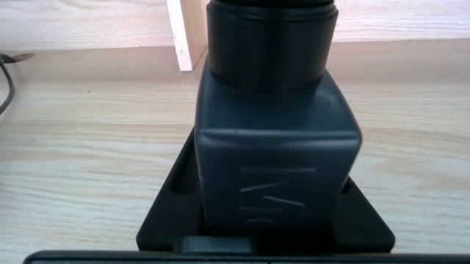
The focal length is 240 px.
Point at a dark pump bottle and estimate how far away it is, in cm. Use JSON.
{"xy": [277, 138], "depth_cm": 5.3}
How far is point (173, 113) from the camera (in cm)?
25.2
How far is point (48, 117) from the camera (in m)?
0.270
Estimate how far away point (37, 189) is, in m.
0.185
